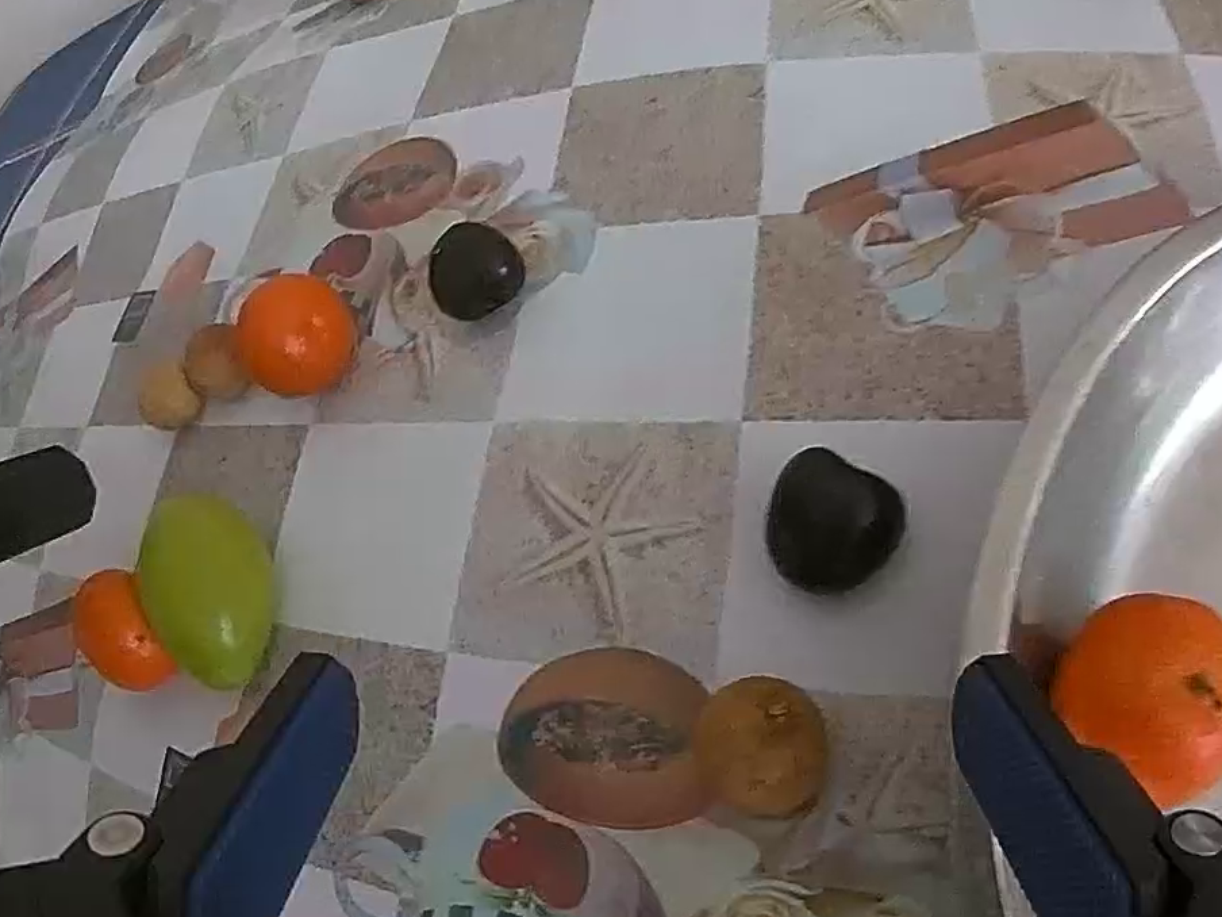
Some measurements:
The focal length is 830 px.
Would taping a card over the left half of the image leave the dark fruit at column 837, row 520 mostly uncovered?
A: yes
B: no
A
Gust hitting the dark fruit at column 837, row 520 on its centre-facing side: would it move right or left in the photo?
A: right
B: left
A
